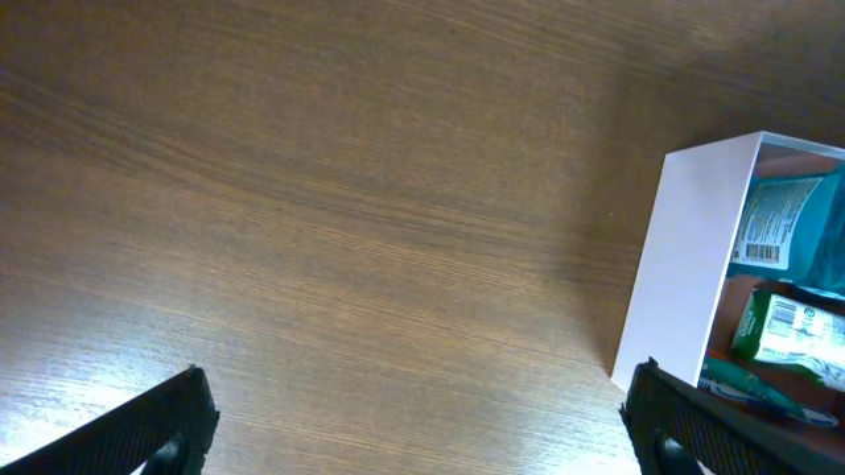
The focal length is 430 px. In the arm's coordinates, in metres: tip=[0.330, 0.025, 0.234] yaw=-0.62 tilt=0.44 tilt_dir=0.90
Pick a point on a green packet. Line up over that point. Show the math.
Green packet: at (790, 334)
Where the gripper would land: (413, 274)
Offset right in the image ≈ 0.284 m
Offset up in the image ≈ -0.040 m
Image right, in the arm's axes = (cos(yaw), sin(yaw)) = (cos(-0.62), sin(-0.62)) = (0.814, -0.581)
Image up, in the arm's axes = (-sin(yaw), cos(yaw)) = (0.581, 0.814)
Move = offset right · image right + offset up · image up = 0.284 · (0.814, -0.581) + (-0.040) · (0.581, 0.814) = (0.208, -0.198) m
Goal = tip + move = (0.330, 0.025) + (0.208, -0.198) = (0.538, -0.173) m
Length of the move = √(0.208² + (-0.198)²) = 0.287 m
Lined up to begin with (within 0.02 m)? 0.287 ≥ 0.02, so no
